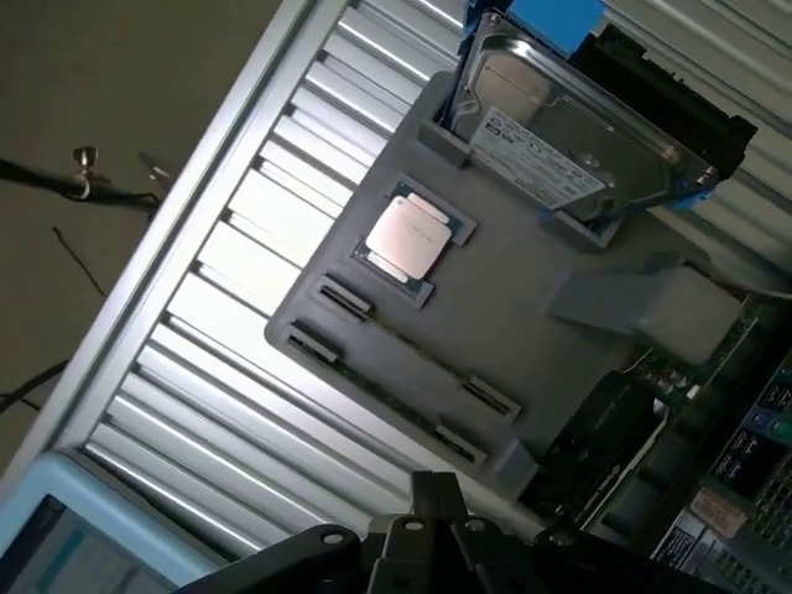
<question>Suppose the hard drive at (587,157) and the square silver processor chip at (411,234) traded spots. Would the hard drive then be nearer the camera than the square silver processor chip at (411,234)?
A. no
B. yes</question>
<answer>A.</answer>
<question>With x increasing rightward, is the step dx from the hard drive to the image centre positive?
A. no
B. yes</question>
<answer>A.</answer>
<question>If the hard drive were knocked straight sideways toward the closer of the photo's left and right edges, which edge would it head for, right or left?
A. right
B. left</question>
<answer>A.</answer>
